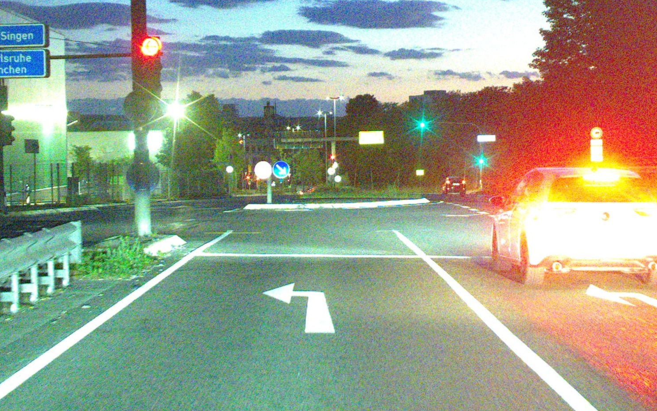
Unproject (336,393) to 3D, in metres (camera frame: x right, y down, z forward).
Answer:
(0.05, 1.21, 9.88)

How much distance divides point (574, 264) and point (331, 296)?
10.0 feet

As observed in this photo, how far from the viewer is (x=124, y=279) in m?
18.8

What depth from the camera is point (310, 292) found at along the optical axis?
1712 cm

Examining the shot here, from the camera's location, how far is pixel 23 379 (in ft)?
34.1

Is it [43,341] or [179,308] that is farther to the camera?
[179,308]

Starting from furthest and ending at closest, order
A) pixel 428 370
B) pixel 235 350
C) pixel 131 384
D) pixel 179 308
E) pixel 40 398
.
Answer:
pixel 179 308 > pixel 235 350 > pixel 428 370 > pixel 131 384 > pixel 40 398

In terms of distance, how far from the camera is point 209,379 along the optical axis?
10.6 meters

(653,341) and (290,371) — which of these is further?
(653,341)

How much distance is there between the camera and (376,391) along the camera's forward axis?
400 inches

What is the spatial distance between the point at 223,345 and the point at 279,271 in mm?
8337

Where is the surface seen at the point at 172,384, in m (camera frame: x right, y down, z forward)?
(-1.05, 1.20, 10.25)

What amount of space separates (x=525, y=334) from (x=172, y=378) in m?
3.95

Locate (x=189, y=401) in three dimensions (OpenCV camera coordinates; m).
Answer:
(-0.88, 1.22, 9.59)

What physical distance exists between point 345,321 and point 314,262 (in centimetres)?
844

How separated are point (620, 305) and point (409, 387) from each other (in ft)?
20.3

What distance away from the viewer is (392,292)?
17380 millimetres

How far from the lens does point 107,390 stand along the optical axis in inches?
393

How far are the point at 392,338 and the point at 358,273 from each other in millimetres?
7063

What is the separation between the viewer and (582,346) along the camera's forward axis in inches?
494

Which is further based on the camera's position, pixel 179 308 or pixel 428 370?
pixel 179 308

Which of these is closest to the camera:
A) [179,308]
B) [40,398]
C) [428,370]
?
[40,398]

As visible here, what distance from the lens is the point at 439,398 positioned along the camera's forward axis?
980 cm
